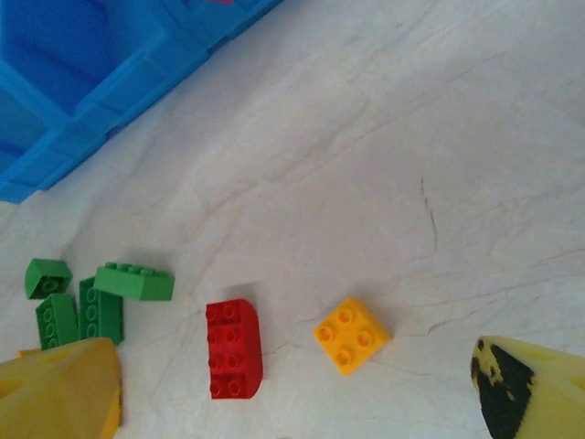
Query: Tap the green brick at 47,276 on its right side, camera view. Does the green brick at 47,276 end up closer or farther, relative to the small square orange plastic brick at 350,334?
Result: Farther.
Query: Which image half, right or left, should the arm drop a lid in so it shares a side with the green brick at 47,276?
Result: Left.
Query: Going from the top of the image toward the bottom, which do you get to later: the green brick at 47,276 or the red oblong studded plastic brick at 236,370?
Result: The red oblong studded plastic brick.
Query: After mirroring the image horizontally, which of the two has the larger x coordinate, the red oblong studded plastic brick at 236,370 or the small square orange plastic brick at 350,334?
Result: The red oblong studded plastic brick.
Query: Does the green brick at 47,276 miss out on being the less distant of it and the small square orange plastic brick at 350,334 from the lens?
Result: Yes.
